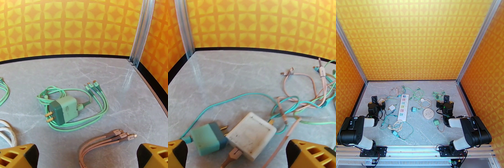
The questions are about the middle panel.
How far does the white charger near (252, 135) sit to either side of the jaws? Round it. right: 1 inch
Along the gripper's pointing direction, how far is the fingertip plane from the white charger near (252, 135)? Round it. 2 inches
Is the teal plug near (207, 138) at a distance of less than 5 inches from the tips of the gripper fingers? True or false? true
